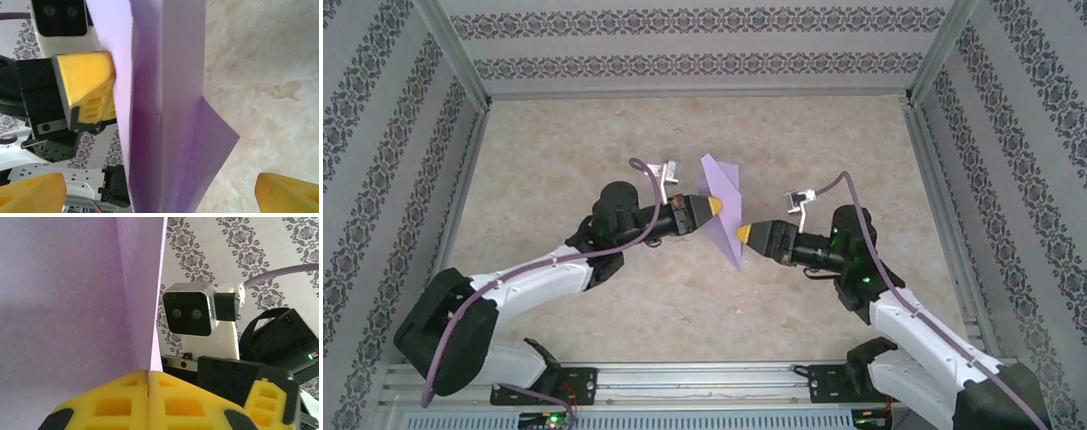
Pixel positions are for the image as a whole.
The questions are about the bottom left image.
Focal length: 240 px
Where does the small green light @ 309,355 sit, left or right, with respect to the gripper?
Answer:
right
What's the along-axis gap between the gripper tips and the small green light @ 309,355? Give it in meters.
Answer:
0.110 meters
